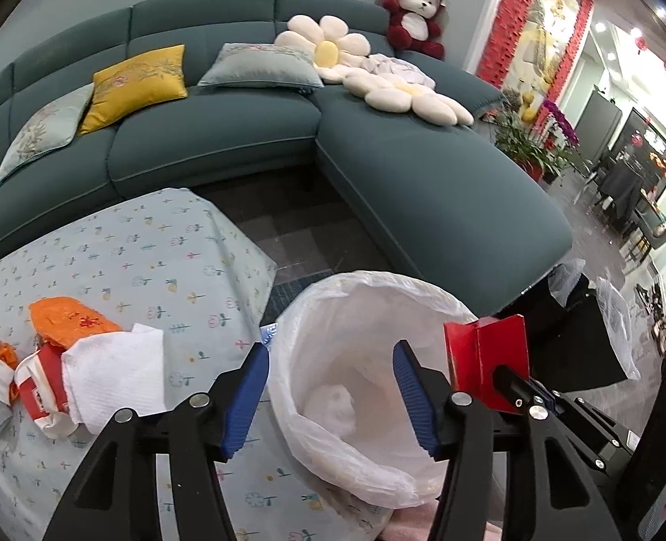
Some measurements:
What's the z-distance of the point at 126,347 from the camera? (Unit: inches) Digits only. 7.8
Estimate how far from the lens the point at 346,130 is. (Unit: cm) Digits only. 74.1
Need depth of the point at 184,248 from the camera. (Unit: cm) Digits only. 31.9
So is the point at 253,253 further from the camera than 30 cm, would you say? yes
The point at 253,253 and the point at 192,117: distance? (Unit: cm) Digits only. 52.6
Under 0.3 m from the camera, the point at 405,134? no
